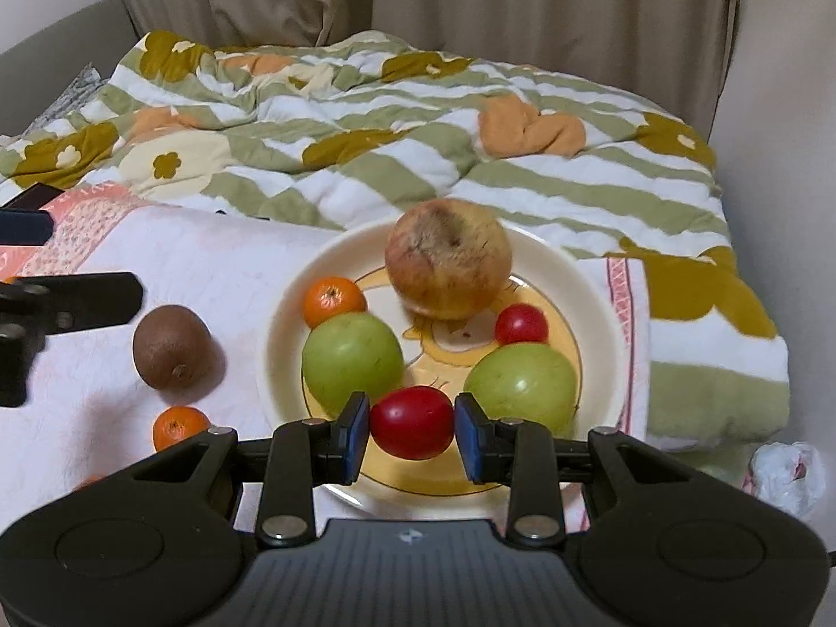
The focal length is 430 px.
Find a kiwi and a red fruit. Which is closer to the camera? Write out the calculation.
Kiwi: at (174, 350), depth ≈ 22.1 cm
Red fruit: at (414, 420), depth ≈ 13.9 cm
Compare the depths: 13.9 < 22.1
Closer: red fruit
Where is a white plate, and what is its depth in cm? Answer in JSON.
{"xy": [548, 272], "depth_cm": 26.6}
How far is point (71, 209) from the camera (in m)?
0.388
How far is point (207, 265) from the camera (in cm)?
31.4
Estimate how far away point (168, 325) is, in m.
0.229
